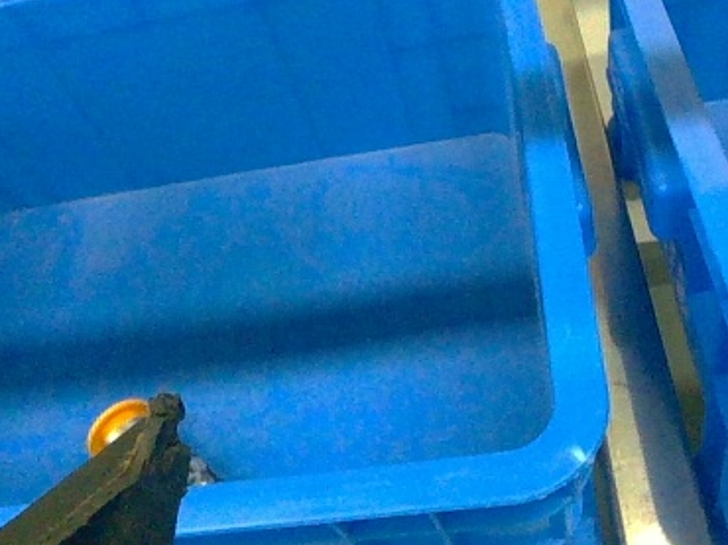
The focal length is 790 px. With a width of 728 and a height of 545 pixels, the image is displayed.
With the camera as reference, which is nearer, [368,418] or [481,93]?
[368,418]

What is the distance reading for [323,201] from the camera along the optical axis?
52.2cm

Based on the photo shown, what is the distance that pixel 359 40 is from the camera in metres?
0.464

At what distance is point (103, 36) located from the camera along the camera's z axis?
18.46 inches

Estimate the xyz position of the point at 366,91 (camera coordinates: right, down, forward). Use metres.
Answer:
(0.002, -0.113, 0.494)

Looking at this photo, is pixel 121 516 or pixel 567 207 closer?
pixel 121 516

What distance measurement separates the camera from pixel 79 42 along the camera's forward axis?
0.472 metres

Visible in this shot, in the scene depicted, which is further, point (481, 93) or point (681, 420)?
point (481, 93)

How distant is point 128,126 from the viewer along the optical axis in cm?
52.4

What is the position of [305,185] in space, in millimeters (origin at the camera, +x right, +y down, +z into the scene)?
(-38, -57, 534)

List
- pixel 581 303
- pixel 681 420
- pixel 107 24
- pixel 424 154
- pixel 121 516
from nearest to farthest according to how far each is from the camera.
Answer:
1. pixel 121 516
2. pixel 581 303
3. pixel 681 420
4. pixel 107 24
5. pixel 424 154

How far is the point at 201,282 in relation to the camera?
512 mm

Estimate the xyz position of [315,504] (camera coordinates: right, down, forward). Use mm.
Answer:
(-13, 63, 216)

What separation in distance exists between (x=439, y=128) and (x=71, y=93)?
0.230 m

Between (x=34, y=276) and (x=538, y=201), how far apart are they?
0.399m

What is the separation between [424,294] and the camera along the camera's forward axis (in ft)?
1.508

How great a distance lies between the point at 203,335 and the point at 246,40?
0.581 feet

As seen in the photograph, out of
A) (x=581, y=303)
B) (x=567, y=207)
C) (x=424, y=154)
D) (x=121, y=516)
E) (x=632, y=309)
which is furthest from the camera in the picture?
(x=424, y=154)

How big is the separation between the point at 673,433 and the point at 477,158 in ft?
0.745

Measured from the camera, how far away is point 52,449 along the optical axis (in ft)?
1.519

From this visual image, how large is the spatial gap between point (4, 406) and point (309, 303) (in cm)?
19.2

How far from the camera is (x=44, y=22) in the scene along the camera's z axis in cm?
46.4

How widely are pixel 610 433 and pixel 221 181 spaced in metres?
0.321
